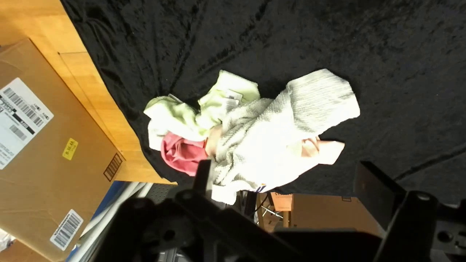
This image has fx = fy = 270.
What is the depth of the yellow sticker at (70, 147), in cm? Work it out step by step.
True span ≈ 4.6 cm
Edge pixels: (66, 158), (74, 140)
Span in the image = √((74 - 66)² + (158 - 140)²) = 20 px
Distance from the camera = focal length · true span / span in the image = 270 · 4.6 / 20 = 62.1 cm
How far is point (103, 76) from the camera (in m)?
0.585
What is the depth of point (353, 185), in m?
0.702
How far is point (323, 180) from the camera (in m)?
0.710
